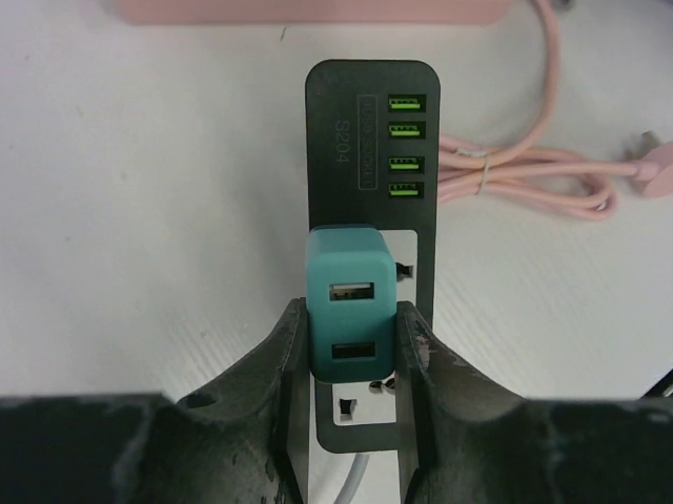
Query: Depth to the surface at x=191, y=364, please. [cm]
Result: Maybe 24.5 cm.
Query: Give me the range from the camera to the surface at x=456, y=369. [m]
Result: About 0.089 m from the camera.
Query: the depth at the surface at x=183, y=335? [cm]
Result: About 24.6 cm.
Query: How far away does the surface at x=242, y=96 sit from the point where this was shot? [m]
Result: Close to 0.263 m.
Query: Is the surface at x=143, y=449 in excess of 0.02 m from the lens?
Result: yes
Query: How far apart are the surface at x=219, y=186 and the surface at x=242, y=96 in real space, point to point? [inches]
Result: Straight line: 2.1 in.
